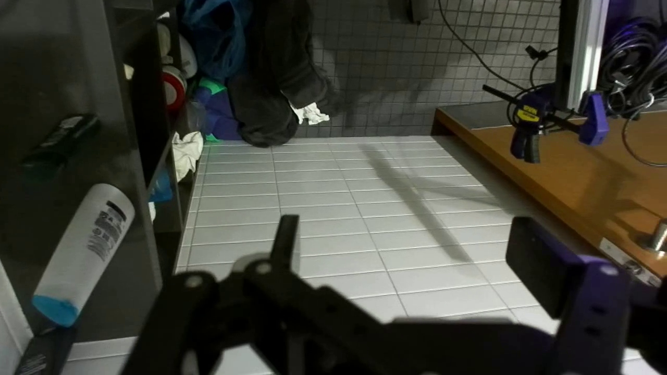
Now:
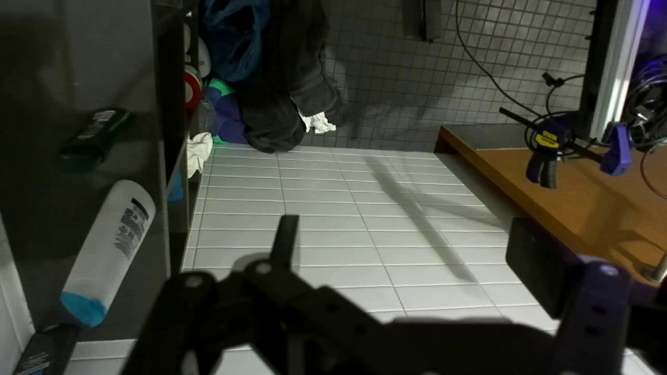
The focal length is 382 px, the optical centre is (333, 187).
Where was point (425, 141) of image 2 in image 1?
[421, 124]
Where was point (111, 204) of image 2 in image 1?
[86, 208]
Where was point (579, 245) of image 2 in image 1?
[576, 219]
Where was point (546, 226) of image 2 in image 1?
[542, 202]
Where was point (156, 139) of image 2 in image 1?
[128, 142]
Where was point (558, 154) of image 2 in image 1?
[540, 128]
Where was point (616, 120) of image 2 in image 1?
[591, 88]
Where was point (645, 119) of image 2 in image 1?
[623, 85]
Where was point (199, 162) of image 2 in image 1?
[191, 161]
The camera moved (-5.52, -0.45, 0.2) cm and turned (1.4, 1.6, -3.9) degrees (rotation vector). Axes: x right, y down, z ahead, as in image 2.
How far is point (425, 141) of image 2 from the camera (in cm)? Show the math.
Match in image 1: (421, 124)
Lens distortion: small
Without the rotation = (421, 124) rotated by (-1.4, -1.6, 3.9) degrees = (413, 140)
Shift in x = 413 - 425 = -12 px
Pixels from centre = 413 - 333 = 80 px
Depth = (focal length * move right - pixels from centre * move ahead) / shift = (382 * (-5.52) - 80 * 0.2) / (-12) = (-2108.64 - 16) / (-12) = -2124.64 / (-12) = 177.1 cm
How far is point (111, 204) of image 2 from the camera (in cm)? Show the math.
Match in image 1: (86, 208)
Lens distortion: small
Without the rotation = (86, 208) rotated by (-1.4, -1.6, 3.9) degrees = (69, 200)
Shift in x = 69 - 111 = -42 px
Pixels from centre = 69 - 333 = -264 px
Depth = (focal length * move right - pixels from centre * move ahead) / shift = (382 * (-5.52) - (-264) * 0.2) / (-42) = (-2108.64 - (-52.8)) / (-42) = -2055.84 / (-42) = 48.9 cm
